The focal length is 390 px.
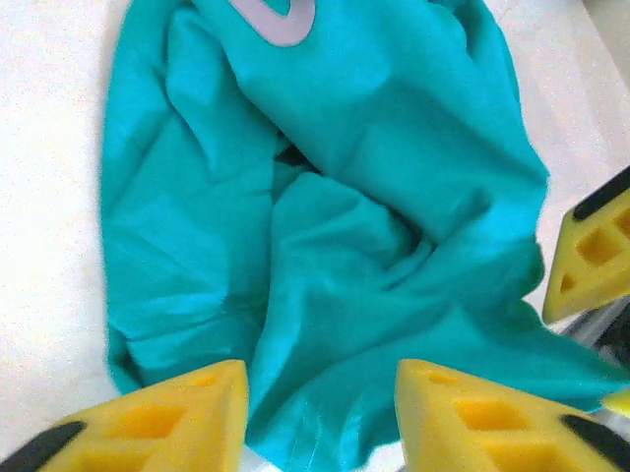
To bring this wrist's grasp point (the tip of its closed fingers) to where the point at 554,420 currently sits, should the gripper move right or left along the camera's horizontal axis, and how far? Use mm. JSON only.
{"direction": "right", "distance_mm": 38}

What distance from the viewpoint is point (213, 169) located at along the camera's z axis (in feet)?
0.564

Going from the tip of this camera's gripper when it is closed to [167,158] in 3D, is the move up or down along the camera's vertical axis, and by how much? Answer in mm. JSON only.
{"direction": "up", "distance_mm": 67}

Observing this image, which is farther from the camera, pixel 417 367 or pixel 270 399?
pixel 270 399

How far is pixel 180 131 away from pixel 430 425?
153 mm

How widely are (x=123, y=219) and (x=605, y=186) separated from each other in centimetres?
17.5

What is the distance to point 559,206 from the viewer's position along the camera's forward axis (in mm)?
354

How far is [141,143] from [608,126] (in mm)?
537

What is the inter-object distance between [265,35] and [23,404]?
176mm

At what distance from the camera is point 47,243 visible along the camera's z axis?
0.509ft

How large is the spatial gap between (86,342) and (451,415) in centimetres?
14.3

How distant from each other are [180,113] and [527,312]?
0.164 metres

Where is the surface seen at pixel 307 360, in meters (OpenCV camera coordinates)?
(-0.003, 0.045, 0.139)

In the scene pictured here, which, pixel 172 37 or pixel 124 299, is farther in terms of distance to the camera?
pixel 172 37

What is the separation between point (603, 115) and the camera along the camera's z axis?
47.2 cm

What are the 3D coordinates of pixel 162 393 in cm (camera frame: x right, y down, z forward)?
(-2.9, 3.1, 7.4)

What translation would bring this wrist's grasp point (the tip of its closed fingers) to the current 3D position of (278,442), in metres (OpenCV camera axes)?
(-0.014, 0.034, 0.034)

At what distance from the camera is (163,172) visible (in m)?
0.160

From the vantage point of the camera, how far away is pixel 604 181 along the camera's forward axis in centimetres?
41.5

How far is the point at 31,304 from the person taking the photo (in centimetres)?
14.6

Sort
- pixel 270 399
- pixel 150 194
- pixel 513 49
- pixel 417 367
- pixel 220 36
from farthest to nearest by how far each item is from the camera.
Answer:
pixel 513 49 > pixel 220 36 > pixel 150 194 > pixel 270 399 > pixel 417 367

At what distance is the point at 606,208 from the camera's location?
0.424ft

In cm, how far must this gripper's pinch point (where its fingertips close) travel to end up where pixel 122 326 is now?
8.4

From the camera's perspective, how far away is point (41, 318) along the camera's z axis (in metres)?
0.147

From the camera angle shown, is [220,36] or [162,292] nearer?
[162,292]

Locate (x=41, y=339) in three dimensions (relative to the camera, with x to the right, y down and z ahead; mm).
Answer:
(-103, 39, 145)

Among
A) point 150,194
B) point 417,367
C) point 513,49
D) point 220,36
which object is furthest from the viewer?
point 513,49
